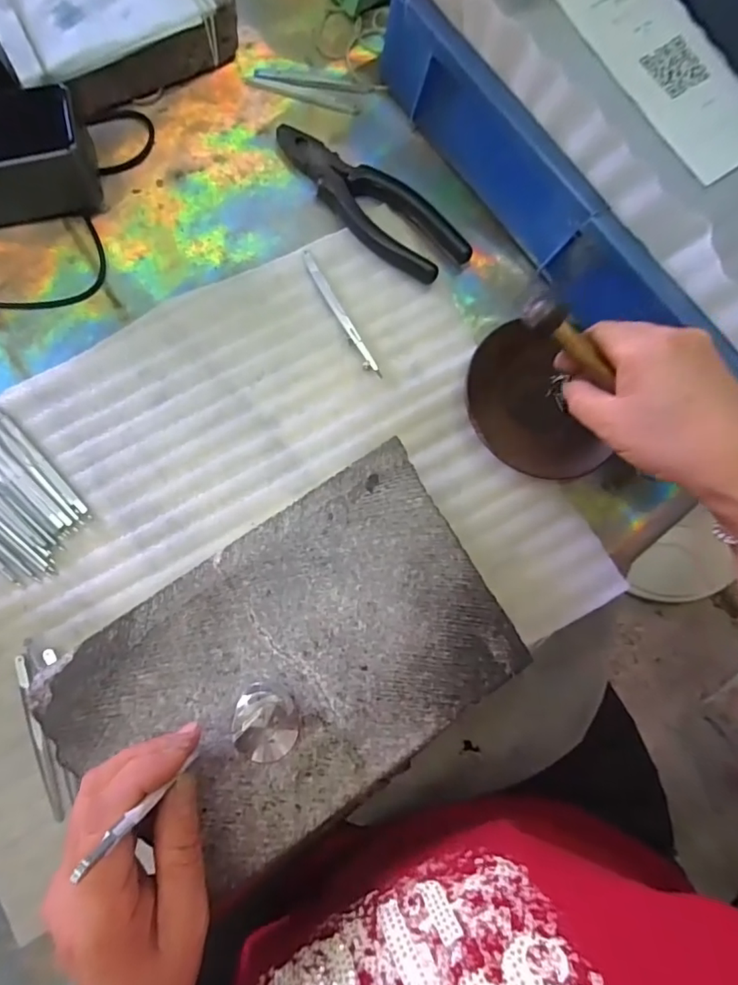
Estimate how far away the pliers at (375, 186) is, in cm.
37.2
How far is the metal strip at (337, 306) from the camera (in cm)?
36.8
